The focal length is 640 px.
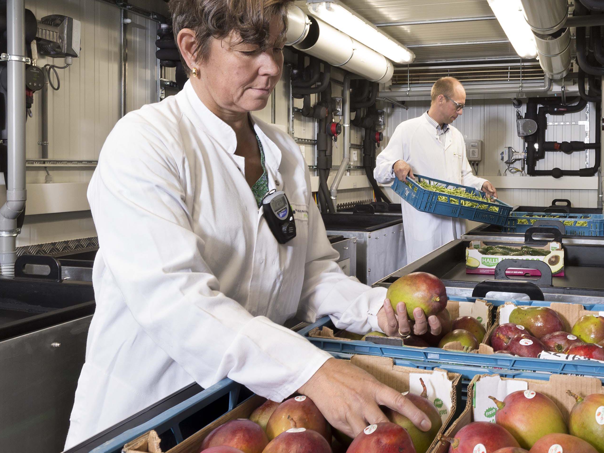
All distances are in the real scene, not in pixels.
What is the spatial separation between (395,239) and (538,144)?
3088mm

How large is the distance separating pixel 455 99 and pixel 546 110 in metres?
3.51

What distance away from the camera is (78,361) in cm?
241

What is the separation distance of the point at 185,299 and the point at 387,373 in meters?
0.36

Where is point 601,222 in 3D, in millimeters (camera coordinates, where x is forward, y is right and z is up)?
(3559, 1765, 24)

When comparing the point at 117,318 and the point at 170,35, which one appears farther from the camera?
the point at 170,35

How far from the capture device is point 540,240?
3.04 meters

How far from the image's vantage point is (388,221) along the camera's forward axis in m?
5.62

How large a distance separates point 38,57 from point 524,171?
232 inches

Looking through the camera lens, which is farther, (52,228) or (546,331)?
(52,228)

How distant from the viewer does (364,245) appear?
4.93 m

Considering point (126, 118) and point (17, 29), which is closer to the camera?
point (126, 118)

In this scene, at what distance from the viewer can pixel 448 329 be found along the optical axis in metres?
1.43

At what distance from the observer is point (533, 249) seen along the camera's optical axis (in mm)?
2679

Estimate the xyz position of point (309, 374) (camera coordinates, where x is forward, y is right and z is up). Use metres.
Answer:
(1.00, 0.01, -0.23)

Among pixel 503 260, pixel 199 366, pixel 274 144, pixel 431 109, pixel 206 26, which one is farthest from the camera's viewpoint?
pixel 431 109

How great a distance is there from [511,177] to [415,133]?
3504 mm

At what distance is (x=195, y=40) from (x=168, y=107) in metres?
0.16

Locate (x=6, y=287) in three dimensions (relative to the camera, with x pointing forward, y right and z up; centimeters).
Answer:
(276, -116, -24)

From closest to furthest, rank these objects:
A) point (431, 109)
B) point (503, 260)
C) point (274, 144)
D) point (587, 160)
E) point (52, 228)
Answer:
1. point (274, 144)
2. point (503, 260)
3. point (52, 228)
4. point (431, 109)
5. point (587, 160)

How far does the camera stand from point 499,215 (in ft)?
11.8

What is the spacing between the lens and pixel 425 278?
55.7 inches

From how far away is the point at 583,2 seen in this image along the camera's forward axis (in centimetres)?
309
